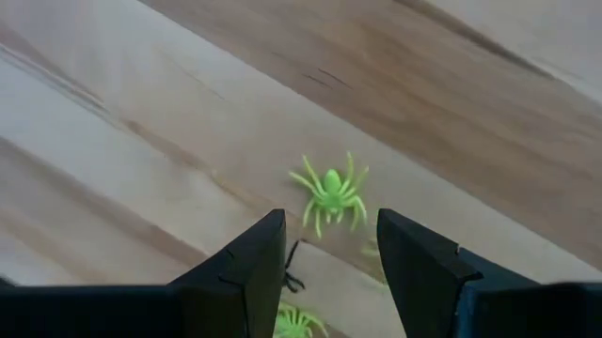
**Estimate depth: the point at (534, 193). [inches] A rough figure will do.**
roughly 4in

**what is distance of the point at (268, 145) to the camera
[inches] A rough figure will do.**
roughly 5in

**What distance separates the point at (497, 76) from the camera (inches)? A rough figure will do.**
roughly 4in

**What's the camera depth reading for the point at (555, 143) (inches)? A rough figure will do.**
roughly 4in

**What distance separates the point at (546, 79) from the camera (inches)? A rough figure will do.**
roughly 4in

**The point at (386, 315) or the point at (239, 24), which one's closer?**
the point at (239, 24)

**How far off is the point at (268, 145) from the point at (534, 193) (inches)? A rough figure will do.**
roughly 4in

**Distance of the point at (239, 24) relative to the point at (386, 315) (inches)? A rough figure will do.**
roughly 5in

